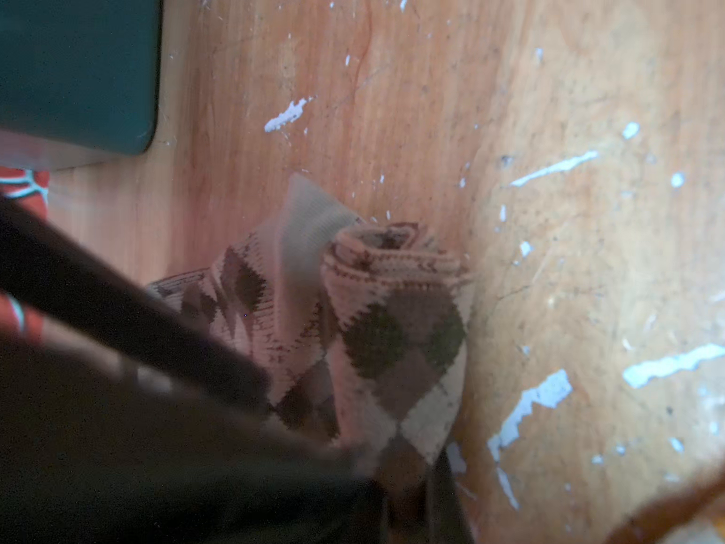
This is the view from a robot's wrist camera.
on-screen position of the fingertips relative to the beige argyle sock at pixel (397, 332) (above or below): Below
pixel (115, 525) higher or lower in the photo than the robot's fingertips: Lower
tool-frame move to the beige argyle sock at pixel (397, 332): Left: 0.0 cm, up: 5.0 cm, back: 1.1 cm
